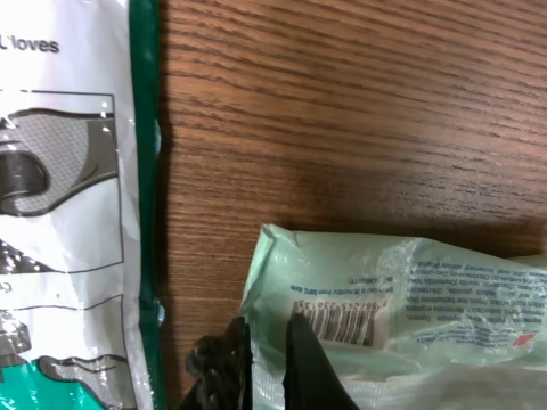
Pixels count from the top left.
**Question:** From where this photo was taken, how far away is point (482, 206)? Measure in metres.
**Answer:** Seen from the camera, point (482, 206) lies at a depth of 0.120 metres.

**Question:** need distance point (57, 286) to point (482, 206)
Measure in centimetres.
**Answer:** The distance of point (57, 286) from point (482, 206) is about 12.4 centimetres.

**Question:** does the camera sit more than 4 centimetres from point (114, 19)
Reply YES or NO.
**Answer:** YES

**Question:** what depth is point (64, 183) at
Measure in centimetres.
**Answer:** The camera is separated from point (64, 183) by 7.9 centimetres.

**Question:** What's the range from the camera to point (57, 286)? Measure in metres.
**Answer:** Relative to the camera, point (57, 286) sits at a depth of 0.084 metres.

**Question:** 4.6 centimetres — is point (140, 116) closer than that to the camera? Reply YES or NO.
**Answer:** NO

